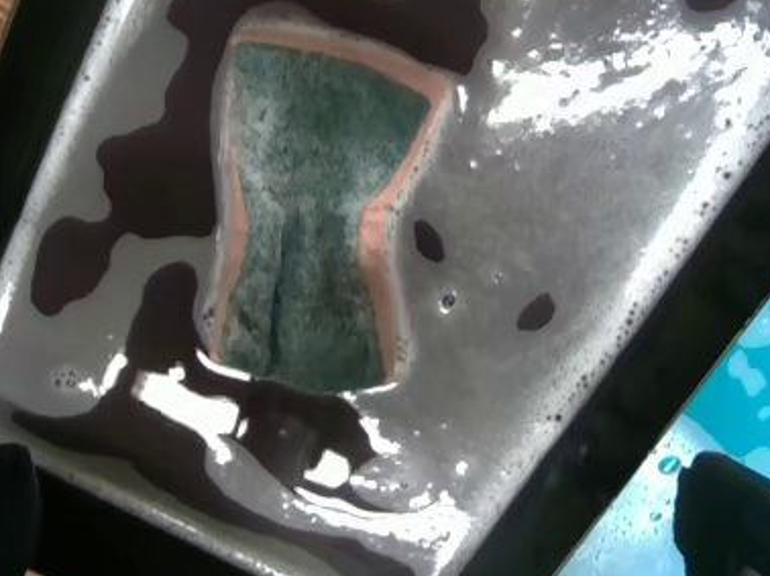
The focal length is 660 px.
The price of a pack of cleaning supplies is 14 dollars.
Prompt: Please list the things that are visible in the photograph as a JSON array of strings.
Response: ["sponge", "dark tray", "soapy liquid", "blue surface with droplets or bubbles", "dark gripper fingers"]

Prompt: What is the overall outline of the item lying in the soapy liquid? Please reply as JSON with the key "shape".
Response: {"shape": "hourglass"}

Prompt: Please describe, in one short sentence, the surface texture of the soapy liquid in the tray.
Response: The liquid is covered by a greyish film of foam with small bubbles and dark open patches.

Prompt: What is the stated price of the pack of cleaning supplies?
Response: 14 dollars

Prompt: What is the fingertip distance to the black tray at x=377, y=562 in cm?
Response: The black tray at x=377, y=562 is located 14.3 centimetres from the end effector's fingertips.

